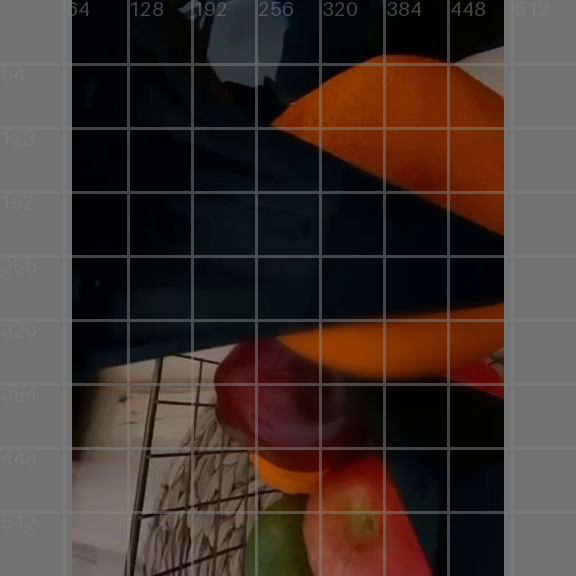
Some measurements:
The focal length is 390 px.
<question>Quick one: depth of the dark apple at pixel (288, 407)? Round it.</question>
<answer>0.20 meters</answer>
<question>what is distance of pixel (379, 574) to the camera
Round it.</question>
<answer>0.18 meters</answer>
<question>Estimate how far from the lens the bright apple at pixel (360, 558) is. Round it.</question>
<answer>0.18 meters</answer>
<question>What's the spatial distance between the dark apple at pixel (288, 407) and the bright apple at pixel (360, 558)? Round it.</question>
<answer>0.07 meters</answer>
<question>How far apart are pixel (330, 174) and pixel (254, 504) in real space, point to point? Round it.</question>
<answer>0.32 meters</answer>
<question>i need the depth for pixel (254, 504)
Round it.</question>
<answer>0.32 meters</answer>
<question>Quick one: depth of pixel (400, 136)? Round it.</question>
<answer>0.07 meters</answer>
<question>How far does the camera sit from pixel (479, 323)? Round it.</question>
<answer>0.08 meters</answer>
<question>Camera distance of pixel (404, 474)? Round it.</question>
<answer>0.07 meters</answer>
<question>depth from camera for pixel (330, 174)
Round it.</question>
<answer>0.06 meters</answer>
